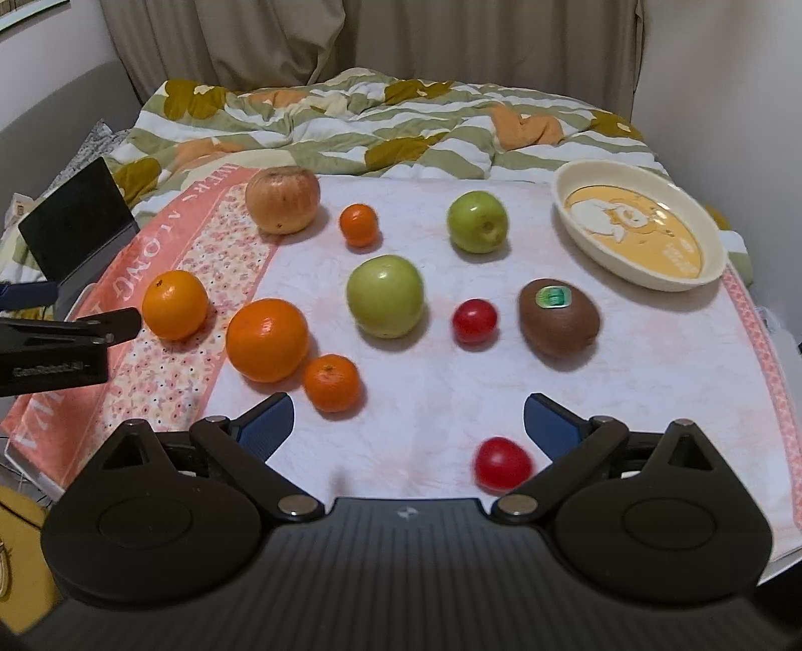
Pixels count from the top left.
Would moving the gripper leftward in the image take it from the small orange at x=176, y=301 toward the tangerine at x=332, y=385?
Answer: no
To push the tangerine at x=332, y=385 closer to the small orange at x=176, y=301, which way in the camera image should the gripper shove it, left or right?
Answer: left
